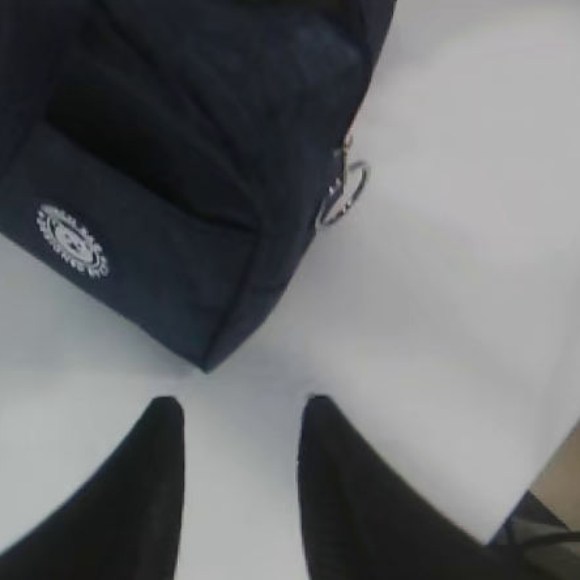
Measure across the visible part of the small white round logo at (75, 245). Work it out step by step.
Real size ≈ 3.7 cm
Endpoints: (40, 209), (106, 276)
Size in pixels = √((106 - 40)² + (276 - 209)²) = 94 px
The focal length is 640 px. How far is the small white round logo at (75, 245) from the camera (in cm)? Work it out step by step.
Distance from the camera = focal length · real size / size in pixels = 640 · 3.7 / 94 = 25.2 cm
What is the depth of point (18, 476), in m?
0.261
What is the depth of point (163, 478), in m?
0.091
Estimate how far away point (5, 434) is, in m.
0.267
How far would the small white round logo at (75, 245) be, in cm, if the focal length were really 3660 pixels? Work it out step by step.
Distance from the camera = focal length · real size / size in pixels = 3660 · 3.7 / 94 = 144.1 cm
